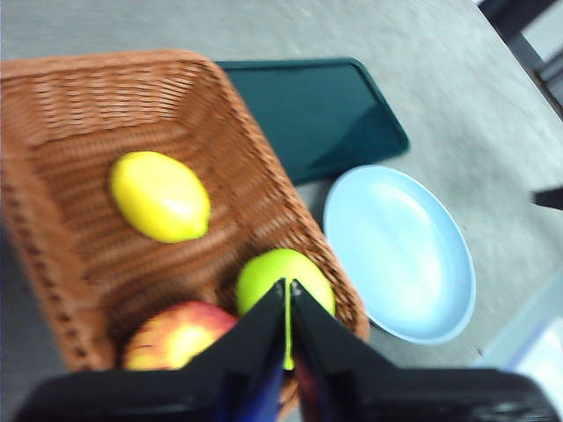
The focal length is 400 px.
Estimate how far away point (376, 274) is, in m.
0.42
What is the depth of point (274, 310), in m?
0.10
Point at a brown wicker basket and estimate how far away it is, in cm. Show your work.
Location: (53, 115)
Edges: (5, 221), (293, 187)
Apparent size = √((293 − 5)² + (221 − 187)²) = 290 px
True size ≈ 20.0 cm
Depth = focal length × true size ÷ apparent size = 400 × 20.0 ÷ 290 = 27.6 cm
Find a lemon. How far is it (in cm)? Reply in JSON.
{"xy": [160, 196], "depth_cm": 28.1}
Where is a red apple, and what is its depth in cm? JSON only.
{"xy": [171, 338], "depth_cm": 23.1}
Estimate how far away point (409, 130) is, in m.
0.57
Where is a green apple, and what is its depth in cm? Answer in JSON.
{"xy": [303, 268], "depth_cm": 28.9}
